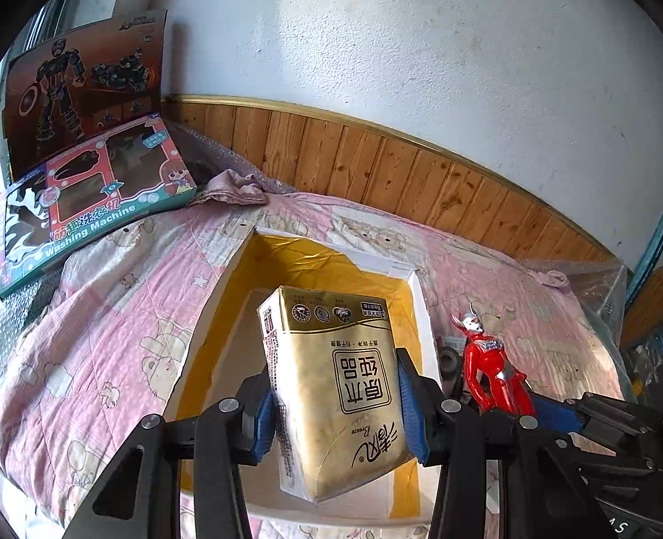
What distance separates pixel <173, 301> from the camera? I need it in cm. ~36.3 centimetres
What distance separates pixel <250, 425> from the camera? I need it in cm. ~6.8 centimetres
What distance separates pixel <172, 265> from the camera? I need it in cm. ~41.6 centimetres
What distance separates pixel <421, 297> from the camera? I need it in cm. ~31.1 centimetres
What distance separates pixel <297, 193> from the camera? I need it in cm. ~68.9 centimetres
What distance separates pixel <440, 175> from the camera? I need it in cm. ~61.7 centimetres
